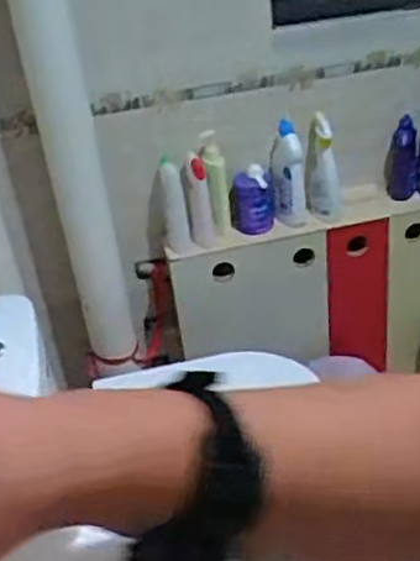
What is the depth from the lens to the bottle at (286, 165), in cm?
177.3
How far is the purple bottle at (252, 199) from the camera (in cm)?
179.0
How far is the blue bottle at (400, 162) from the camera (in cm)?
179.8
